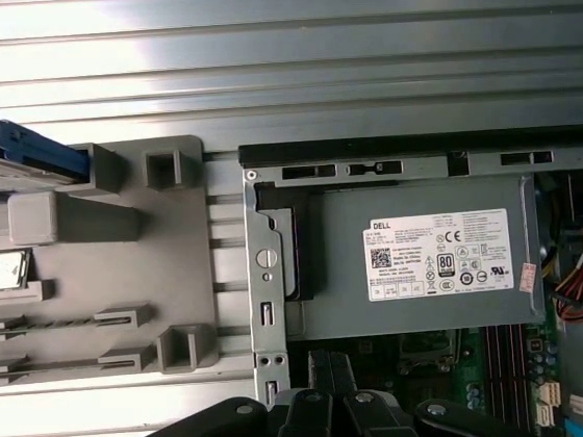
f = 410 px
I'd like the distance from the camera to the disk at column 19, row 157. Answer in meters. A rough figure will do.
0.25 meters.

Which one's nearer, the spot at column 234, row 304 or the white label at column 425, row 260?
Pretty sure it's the white label at column 425, row 260.

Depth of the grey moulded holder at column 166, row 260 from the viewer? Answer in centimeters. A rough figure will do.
The camera is 37 centimeters from the grey moulded holder at column 166, row 260.

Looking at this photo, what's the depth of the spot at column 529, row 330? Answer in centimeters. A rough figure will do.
Roughly 35 centimeters.

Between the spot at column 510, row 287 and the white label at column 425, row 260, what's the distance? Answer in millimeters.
48 millimeters

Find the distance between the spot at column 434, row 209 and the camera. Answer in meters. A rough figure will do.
That's 0.22 meters.

